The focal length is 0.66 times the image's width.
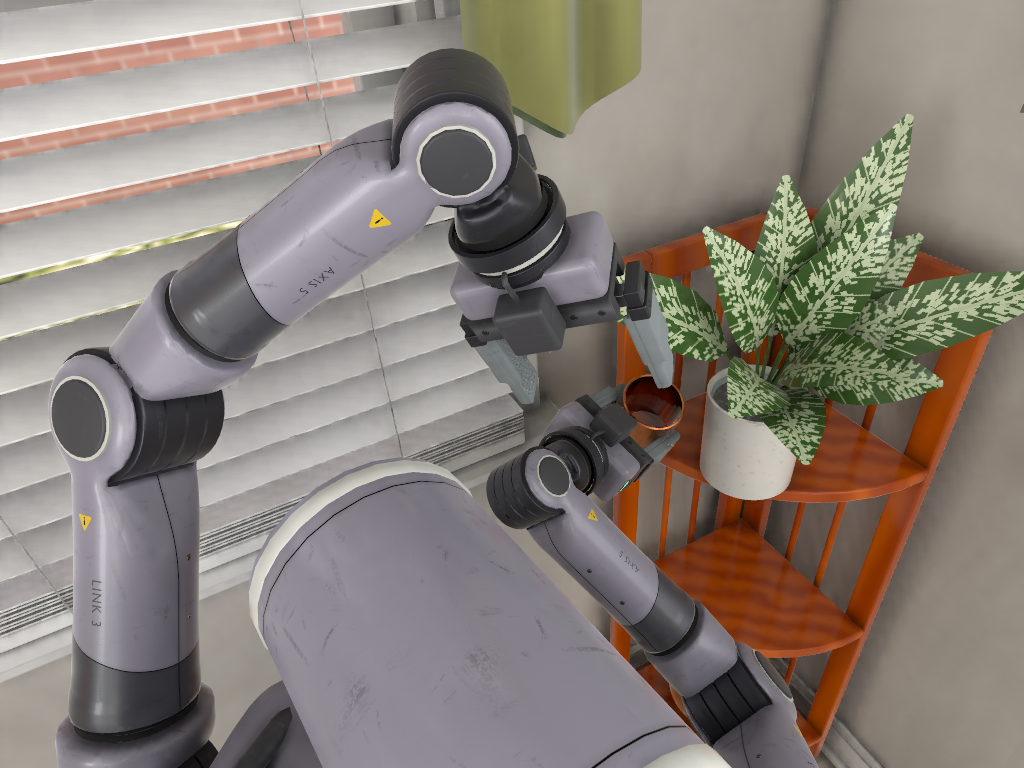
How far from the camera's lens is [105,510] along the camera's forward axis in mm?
433

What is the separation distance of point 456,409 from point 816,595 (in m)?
0.680

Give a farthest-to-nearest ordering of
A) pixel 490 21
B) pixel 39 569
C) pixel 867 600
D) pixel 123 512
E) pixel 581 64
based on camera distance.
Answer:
pixel 867 600
pixel 39 569
pixel 581 64
pixel 490 21
pixel 123 512

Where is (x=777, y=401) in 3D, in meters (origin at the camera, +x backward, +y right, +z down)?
(-0.644, 0.249, 0.016)

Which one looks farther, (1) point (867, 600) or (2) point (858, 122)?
(1) point (867, 600)

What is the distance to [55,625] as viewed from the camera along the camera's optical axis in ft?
2.105

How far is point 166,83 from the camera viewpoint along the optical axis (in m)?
0.487

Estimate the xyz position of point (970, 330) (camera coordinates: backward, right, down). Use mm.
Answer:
(-625, 418, -49)

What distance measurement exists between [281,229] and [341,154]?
0.169ft

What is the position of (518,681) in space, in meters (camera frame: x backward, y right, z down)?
(-0.251, 0.002, 0.109)

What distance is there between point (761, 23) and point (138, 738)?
0.872m

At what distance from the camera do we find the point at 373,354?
0.671m

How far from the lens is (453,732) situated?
0.241m

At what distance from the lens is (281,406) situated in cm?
67.2

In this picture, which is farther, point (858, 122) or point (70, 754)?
point (858, 122)

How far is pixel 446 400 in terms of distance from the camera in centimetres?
74.6

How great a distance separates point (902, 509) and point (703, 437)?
290mm

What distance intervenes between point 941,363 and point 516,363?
20.83 inches

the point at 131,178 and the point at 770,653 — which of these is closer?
the point at 131,178

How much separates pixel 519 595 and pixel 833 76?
0.784m

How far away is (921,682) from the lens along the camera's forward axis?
1003 millimetres

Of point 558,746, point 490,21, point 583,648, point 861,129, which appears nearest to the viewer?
point 558,746

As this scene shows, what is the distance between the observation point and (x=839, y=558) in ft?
3.523
